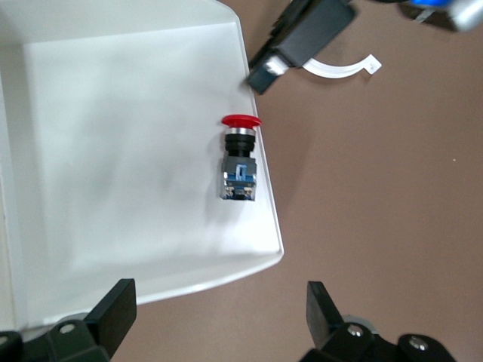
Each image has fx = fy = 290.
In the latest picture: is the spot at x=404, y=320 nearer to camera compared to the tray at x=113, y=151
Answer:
No.
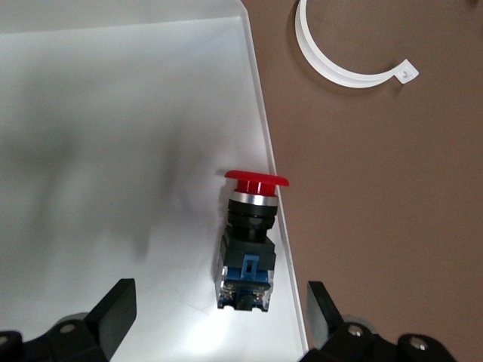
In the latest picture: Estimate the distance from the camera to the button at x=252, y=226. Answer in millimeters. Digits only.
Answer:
165
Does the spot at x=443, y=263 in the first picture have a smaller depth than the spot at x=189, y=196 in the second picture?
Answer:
No.
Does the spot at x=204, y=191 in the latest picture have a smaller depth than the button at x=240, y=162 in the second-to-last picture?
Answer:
Yes.
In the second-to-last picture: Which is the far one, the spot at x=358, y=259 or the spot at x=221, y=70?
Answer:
spot at x=358, y=259
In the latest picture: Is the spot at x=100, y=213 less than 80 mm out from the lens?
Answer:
No.
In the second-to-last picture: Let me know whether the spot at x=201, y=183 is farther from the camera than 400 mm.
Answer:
No.
